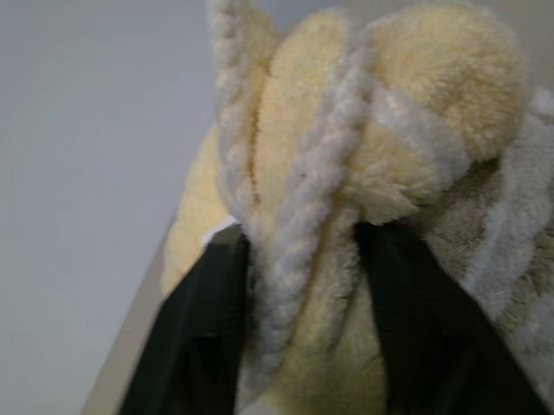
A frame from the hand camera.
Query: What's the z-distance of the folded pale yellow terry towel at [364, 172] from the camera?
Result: 2.9 in
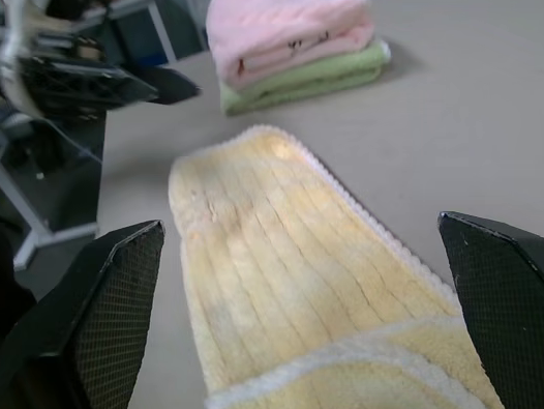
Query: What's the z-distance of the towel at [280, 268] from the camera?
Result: 9.1 in
